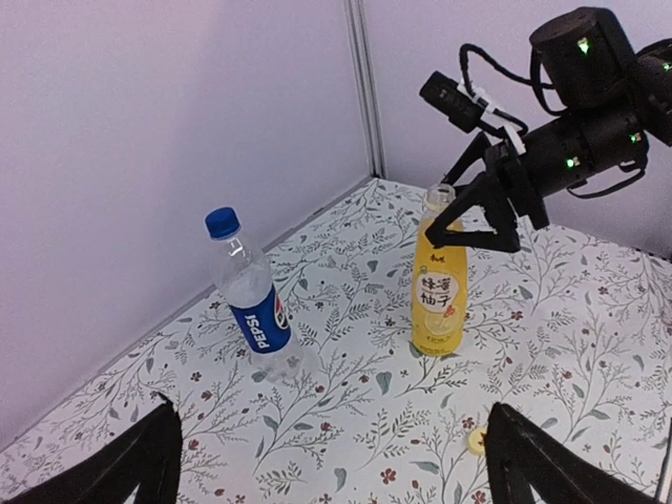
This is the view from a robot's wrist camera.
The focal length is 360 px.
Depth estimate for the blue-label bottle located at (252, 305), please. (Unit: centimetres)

34.9 cm

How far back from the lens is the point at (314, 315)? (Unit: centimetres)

52.3 cm

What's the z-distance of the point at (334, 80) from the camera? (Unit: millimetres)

727 mm

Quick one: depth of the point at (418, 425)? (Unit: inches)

13.9 in

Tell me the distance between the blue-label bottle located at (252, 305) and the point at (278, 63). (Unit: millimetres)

481 mm

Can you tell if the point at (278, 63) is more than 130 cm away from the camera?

Nope

